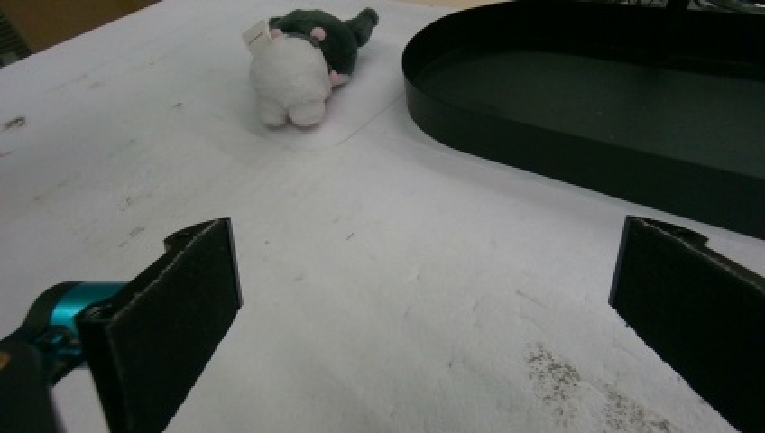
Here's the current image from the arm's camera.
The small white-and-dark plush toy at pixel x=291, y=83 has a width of 49 mm.
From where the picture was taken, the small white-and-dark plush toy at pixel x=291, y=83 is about 241 mm away.
